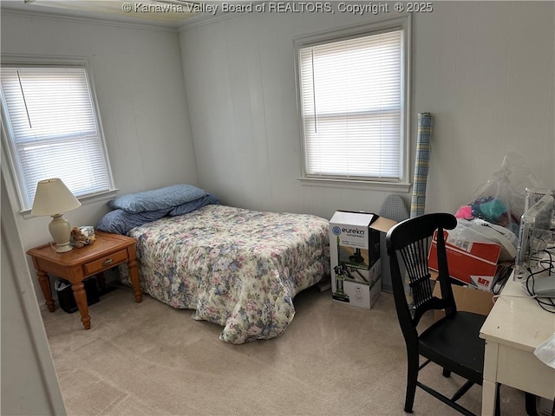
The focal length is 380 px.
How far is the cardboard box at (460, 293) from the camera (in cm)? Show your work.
Edge pixels: (433, 294), (493, 294)
Physical size ≈ 36.5 cm
Size in pixels = 493 - 433 = 60 px
Distance from the camera = focal length * physical size / size in pixels = 380 * 36.5 / 60 = 231.2 cm
